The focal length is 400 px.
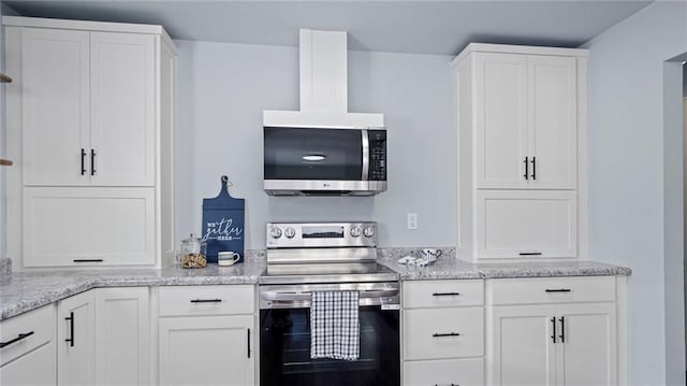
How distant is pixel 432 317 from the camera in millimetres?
2137

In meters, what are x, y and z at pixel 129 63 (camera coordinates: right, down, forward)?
(-1.20, -0.72, 2.26)

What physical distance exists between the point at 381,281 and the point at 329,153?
771 mm

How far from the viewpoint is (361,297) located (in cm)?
205

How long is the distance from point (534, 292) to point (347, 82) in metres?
1.66

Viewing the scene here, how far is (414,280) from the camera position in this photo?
2.12 m

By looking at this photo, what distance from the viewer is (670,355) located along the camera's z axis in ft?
6.77

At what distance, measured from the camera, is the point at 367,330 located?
2.07 metres

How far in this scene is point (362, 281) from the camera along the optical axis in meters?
2.06

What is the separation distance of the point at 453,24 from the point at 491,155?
81 centimetres

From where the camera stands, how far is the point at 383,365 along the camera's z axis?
2061mm

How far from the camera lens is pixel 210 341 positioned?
201 centimetres

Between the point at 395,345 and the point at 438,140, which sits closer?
the point at 395,345

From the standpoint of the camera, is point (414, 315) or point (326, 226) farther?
point (326, 226)

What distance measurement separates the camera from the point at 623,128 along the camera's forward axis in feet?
7.57

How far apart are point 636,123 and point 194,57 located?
2637 mm

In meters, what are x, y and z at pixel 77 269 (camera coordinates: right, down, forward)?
(-1.46, 0.42, 2.21)

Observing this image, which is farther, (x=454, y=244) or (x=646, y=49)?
(x=454, y=244)

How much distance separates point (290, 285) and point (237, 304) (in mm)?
279

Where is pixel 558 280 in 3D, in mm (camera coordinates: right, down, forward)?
(1186, 479, 2229)

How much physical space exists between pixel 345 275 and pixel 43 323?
1.28 m
